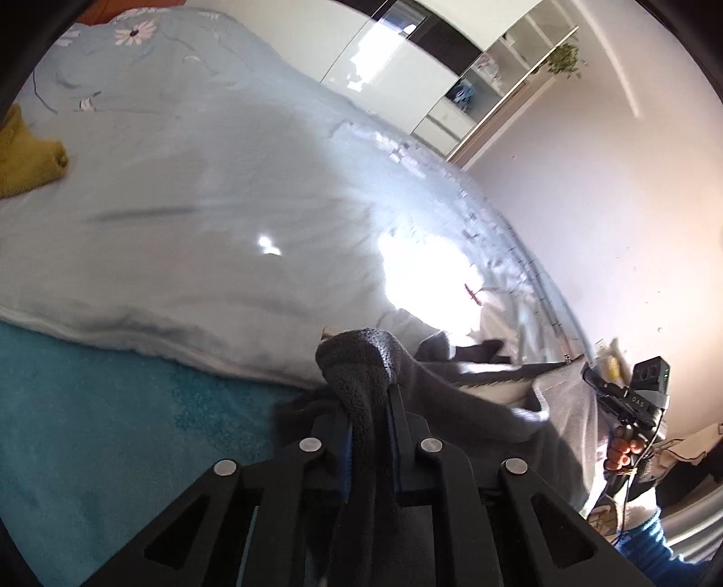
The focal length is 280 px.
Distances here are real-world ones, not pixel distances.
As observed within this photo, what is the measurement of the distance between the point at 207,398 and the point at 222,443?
0.03 metres

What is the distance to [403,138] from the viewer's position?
41.66 inches

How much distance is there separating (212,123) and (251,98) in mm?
248

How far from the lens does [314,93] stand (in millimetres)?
785

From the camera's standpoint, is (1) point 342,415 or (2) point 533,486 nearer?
(2) point 533,486

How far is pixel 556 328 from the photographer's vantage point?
2.207 feet

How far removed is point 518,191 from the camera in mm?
2447

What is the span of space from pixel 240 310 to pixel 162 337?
67 millimetres

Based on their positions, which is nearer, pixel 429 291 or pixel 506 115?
pixel 429 291

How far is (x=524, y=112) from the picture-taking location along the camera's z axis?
2.35m

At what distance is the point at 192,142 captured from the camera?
0.932 ft

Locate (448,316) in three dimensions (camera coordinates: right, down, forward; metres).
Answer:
(0.109, -0.001, 0.362)

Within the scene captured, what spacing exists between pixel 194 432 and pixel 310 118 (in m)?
0.73

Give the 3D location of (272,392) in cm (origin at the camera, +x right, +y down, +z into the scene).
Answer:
(-7.1, 5.7, 19.8)

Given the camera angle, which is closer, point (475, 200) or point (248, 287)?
point (248, 287)

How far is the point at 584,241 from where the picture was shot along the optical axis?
1.75 meters

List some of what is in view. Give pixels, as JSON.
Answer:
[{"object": "dark grey fleece garment", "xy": [452, 389]}]

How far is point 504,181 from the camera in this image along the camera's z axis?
261.7cm
